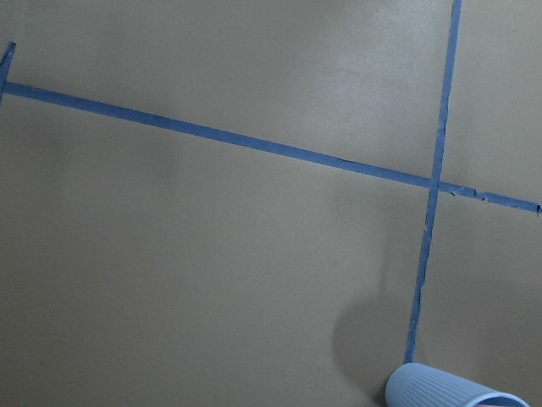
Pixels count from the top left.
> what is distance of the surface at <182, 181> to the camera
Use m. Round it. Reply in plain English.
The camera sees the surface at <182, 181> at a depth of 0.35 meters.
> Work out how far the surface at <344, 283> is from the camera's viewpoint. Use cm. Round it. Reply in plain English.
The surface at <344, 283> appears at a camera distance of 37 centimeters.
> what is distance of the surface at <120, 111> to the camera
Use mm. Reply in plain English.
The surface at <120, 111> appears at a camera distance of 340 millimeters.
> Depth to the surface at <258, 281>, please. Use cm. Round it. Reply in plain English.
Looking through the camera, the surface at <258, 281> is about 36 centimeters away.
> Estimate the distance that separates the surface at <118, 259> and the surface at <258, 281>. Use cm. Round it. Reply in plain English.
The vector from the surface at <118, 259> to the surface at <258, 281> has a length of 12 centimeters.
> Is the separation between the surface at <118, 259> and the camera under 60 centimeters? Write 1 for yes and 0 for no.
1
